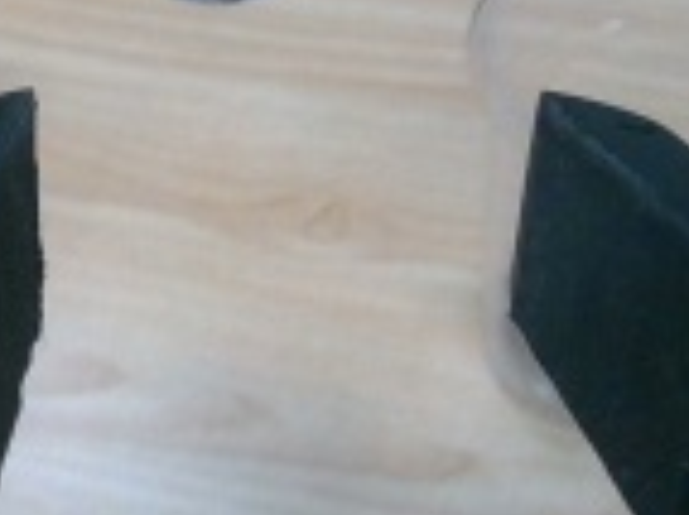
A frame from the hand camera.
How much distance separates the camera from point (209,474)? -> about 240 millimetres
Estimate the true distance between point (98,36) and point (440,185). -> about 125 millimetres
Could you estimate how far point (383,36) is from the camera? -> about 329 millimetres
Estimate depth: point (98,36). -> about 332 millimetres
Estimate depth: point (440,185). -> about 291 millimetres
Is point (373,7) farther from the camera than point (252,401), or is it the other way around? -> point (373,7)
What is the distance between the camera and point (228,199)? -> about 289 millimetres
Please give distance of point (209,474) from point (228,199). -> about 80 millimetres
